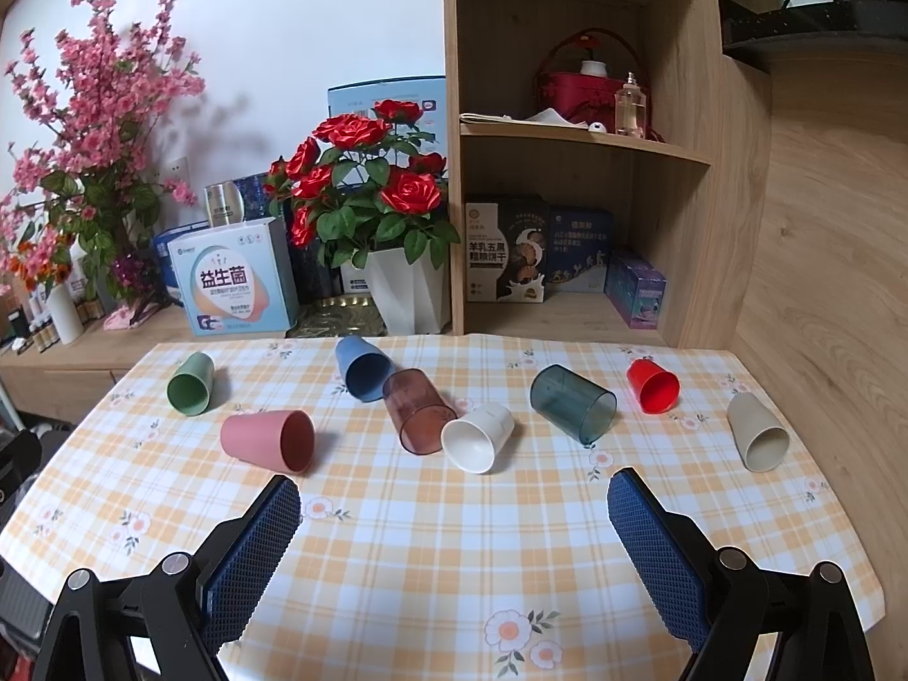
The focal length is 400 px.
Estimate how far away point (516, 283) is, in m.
0.842
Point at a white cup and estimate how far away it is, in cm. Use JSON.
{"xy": [472, 440], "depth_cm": 44.4}
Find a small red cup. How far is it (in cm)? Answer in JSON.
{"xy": [654, 388], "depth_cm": 51.5}
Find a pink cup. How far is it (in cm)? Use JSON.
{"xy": [276, 440], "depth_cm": 39.0}
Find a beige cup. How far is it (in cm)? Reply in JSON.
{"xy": [758, 454], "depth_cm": 40.1}
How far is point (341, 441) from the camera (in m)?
0.480
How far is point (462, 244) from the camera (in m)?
0.593
